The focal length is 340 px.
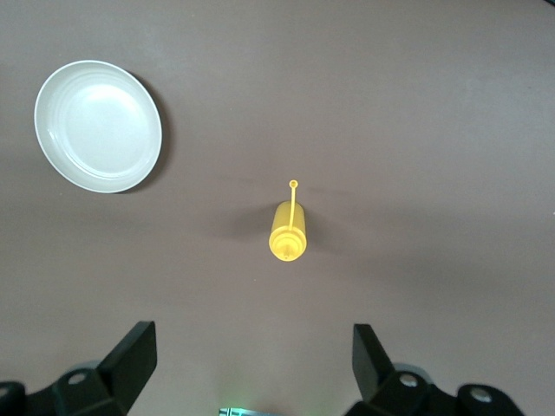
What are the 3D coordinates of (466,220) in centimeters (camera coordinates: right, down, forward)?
(31.1, 1.9, 55.6)

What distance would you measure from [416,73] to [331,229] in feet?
0.903

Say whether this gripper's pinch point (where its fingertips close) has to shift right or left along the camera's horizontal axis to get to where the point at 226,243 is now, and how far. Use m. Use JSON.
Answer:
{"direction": "left", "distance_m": 0.081}

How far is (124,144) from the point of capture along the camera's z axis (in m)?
0.538

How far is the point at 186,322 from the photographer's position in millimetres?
625

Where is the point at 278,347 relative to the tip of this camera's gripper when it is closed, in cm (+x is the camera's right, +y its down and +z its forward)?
(0.9, 20.0, 46.8)

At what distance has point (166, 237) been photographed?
22.99 inches

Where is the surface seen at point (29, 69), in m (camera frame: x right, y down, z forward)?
(-0.392, -0.218, 0.519)

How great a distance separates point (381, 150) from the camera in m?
0.533

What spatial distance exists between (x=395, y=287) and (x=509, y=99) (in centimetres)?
35.0

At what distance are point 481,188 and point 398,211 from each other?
0.138 metres

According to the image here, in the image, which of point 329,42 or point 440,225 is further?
point 440,225

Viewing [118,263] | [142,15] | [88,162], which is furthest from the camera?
[118,263]

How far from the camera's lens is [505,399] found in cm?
9.5

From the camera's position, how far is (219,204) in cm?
56.5

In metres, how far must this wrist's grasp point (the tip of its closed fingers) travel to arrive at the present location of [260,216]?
0.408

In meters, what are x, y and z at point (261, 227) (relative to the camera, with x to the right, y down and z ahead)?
(-0.031, 0.031, 0.573)

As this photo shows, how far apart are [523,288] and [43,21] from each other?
0.895 metres

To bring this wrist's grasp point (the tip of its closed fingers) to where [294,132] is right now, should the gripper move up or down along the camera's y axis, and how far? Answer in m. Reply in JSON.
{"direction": "up", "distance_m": 0.182}

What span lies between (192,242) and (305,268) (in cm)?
20.2

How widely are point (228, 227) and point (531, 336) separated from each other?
1.919ft

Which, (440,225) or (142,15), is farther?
(440,225)

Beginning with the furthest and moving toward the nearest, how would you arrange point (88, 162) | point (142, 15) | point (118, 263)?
point (118, 263) > point (88, 162) > point (142, 15)

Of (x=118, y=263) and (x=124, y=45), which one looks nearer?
(x=124, y=45)

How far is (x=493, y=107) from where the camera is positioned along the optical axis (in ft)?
1.680

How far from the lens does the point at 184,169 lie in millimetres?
552

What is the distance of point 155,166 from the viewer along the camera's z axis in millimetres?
553
